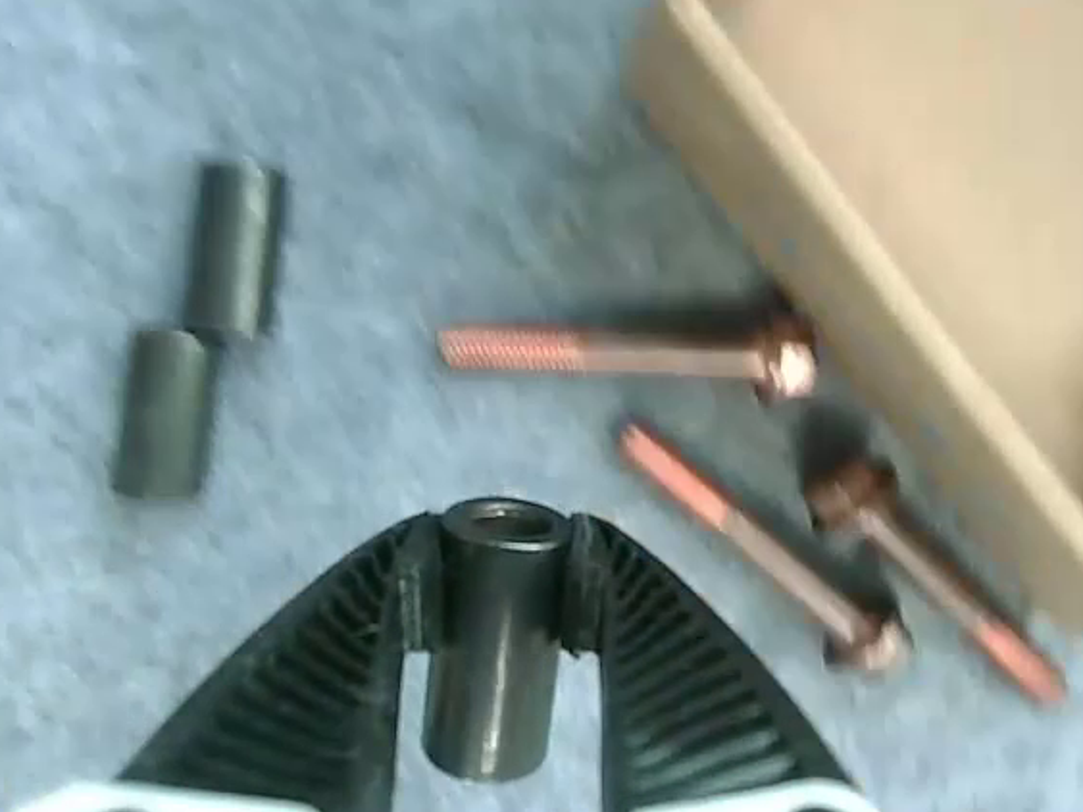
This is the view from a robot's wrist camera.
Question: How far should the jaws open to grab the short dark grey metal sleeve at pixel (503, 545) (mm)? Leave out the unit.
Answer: 16

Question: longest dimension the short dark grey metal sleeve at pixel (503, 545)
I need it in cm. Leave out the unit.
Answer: 3.9

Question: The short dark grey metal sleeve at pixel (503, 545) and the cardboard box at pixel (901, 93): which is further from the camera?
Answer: cardboard box

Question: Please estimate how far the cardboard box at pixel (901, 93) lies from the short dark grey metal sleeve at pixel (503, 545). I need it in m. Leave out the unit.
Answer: 0.126

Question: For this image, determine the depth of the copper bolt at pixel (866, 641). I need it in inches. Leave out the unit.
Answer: 6.9

